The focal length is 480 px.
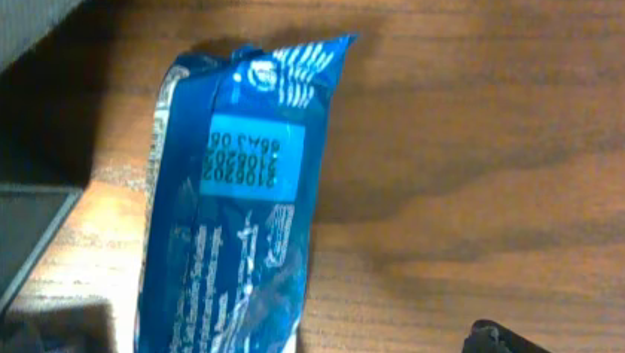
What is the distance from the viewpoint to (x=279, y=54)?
10.5cm

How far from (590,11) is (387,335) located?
0.113 meters

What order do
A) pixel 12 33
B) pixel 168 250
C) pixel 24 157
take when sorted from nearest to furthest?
pixel 12 33, pixel 168 250, pixel 24 157

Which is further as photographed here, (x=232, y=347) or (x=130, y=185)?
(x=130, y=185)

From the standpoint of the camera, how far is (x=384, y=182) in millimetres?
149

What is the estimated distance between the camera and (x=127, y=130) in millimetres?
144

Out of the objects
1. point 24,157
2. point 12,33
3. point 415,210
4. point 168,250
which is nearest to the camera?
point 12,33

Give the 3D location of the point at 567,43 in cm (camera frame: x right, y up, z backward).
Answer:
(7.4, 3.9, -15.4)

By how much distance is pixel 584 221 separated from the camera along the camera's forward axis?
153 mm

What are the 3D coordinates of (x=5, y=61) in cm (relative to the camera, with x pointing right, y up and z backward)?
(-5.1, 1.9, -7.4)

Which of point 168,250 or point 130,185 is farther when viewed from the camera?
point 130,185

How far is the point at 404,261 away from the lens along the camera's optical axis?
0.149m

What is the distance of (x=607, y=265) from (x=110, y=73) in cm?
16.0

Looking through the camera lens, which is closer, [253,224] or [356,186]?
[253,224]

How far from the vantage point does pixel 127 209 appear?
0.144 m

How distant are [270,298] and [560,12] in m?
0.121

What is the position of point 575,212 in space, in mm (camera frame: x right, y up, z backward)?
(76, -11, -153)

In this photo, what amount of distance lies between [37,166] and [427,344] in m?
0.126

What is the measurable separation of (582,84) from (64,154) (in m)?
0.158

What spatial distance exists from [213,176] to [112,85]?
6.6 centimetres

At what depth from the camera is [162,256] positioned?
0.333 ft

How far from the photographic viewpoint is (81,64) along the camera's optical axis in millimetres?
144

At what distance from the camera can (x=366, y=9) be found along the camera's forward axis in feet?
0.494
